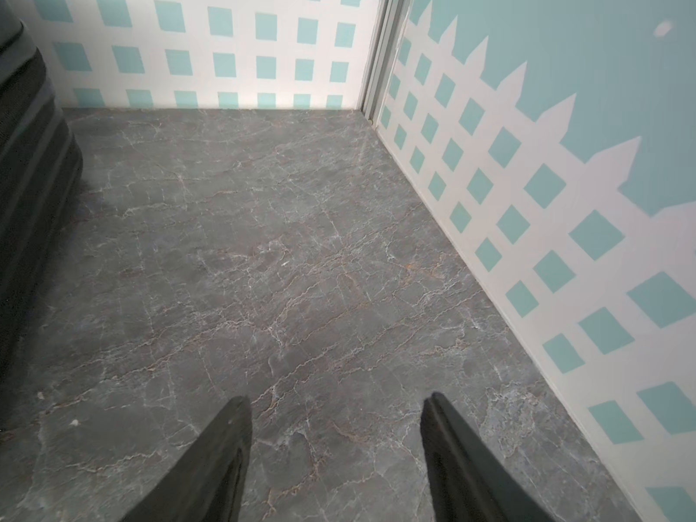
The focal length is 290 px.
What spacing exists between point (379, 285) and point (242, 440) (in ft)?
0.71

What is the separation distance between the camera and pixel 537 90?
288 millimetres

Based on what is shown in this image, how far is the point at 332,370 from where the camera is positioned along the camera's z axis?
0.23 meters

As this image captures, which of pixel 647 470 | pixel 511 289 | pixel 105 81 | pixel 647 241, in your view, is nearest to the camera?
pixel 647 241

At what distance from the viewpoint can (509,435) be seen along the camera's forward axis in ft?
0.78

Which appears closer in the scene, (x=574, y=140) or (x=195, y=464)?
(x=195, y=464)

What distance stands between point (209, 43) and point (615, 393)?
23.52 inches

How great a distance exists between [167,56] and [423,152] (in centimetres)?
38.4

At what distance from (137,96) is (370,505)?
528 mm

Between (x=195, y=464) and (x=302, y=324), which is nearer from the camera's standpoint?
(x=195, y=464)

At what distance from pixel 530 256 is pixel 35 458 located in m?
0.42

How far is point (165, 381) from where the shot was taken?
20.3cm

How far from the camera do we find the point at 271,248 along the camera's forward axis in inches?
11.57

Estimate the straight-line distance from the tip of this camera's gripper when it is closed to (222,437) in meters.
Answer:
0.04

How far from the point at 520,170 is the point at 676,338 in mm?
179

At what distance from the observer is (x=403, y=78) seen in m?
0.46

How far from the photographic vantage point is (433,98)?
41.2 cm

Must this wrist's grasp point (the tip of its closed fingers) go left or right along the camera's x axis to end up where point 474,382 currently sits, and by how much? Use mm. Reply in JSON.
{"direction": "right", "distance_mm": 111}

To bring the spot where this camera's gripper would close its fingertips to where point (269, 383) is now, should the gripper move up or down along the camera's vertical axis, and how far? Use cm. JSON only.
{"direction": "down", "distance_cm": 3.6}

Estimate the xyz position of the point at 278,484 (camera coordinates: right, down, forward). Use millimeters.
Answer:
(-44, 131, 185)

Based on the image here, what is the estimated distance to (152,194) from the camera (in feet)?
0.98

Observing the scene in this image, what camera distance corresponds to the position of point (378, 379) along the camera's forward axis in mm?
239

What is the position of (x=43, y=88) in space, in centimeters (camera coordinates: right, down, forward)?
(-23.8, -12.6, 21.7)

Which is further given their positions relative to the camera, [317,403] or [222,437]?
[317,403]

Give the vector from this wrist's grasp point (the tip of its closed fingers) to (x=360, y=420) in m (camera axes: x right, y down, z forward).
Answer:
(0.012, 0.060, 0.122)

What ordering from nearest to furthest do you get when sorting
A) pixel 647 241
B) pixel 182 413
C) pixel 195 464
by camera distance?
1. pixel 195 464
2. pixel 182 413
3. pixel 647 241

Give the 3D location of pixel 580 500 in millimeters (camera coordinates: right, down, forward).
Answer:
(168, 162, 221)
